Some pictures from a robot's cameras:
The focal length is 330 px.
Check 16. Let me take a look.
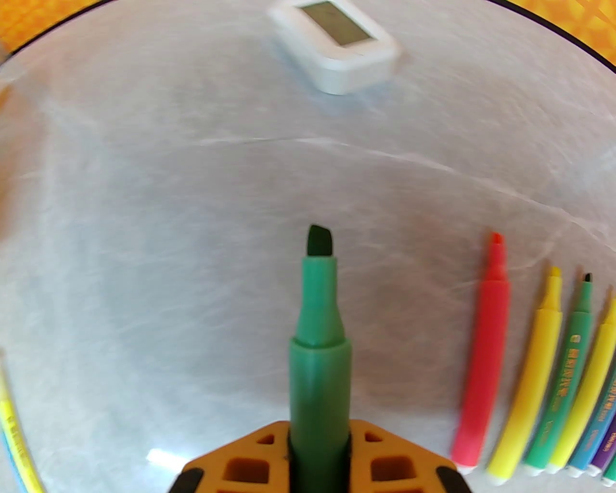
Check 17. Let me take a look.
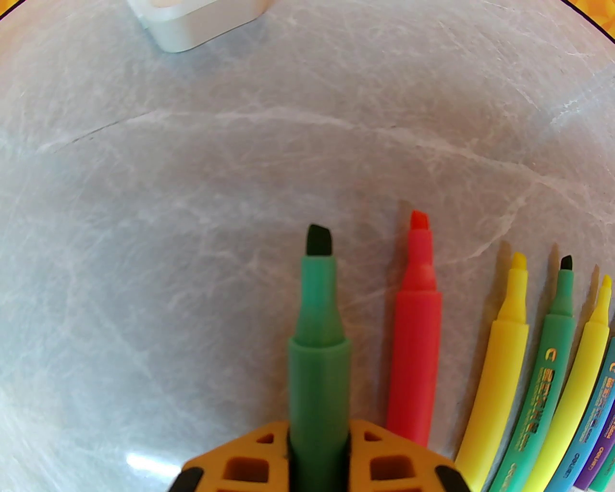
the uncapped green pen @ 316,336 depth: 68 mm.
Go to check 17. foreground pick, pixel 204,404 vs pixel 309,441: Pixel 309,441.
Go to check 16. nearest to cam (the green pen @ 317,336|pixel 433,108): The green pen @ 317,336.
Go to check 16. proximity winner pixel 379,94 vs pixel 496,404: Pixel 496,404.
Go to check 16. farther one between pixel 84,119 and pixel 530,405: Pixel 84,119.
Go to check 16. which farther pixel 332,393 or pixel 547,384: Pixel 547,384.
